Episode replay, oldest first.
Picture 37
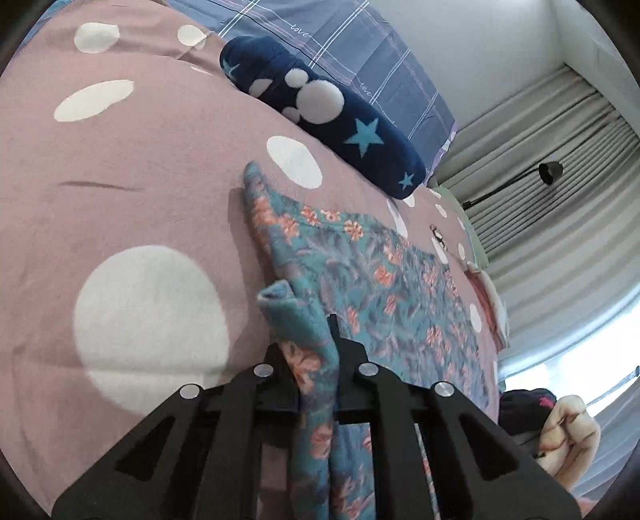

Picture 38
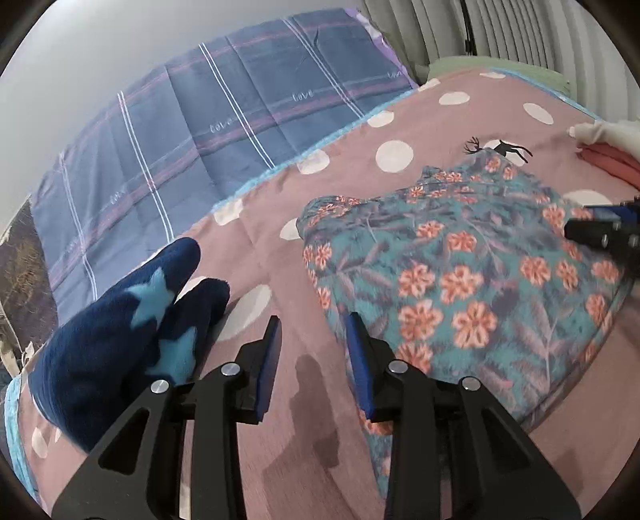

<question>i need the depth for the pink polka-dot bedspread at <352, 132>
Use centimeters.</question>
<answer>That's 50.2 cm.</answer>
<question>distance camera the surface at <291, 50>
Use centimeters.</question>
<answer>It's 58.1 cm away.</answer>
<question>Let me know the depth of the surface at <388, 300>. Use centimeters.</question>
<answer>I'd say 11.6 cm.</answer>
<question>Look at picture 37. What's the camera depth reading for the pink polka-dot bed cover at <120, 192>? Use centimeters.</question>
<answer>It's roughly 9.0 cm from the lens.</answer>
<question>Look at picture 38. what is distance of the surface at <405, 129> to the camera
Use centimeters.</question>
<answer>Around 41.3 cm.</answer>
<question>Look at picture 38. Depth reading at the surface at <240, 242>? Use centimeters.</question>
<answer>Estimated at 39.8 cm.</answer>
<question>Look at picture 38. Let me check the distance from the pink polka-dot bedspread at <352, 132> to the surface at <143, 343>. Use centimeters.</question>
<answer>My estimate is 54.6 cm.</answer>
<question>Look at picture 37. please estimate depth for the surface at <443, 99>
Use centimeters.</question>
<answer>It's about 100.8 cm away.</answer>
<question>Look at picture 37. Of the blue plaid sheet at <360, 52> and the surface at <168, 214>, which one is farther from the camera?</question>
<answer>That's the blue plaid sheet at <360, 52>.</answer>
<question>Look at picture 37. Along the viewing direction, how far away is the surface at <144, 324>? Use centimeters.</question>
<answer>Its depth is about 7.6 cm.</answer>
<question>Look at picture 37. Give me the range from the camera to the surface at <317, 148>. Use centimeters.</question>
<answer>Around 27.4 cm.</answer>
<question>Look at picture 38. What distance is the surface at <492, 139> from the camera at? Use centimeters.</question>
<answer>Close to 28.3 cm.</answer>
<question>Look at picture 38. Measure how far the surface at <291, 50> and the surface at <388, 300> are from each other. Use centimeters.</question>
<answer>I'd say 85.0 cm.</answer>
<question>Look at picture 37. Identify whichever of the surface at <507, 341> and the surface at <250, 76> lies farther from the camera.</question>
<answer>The surface at <507, 341> is the farther one.</answer>
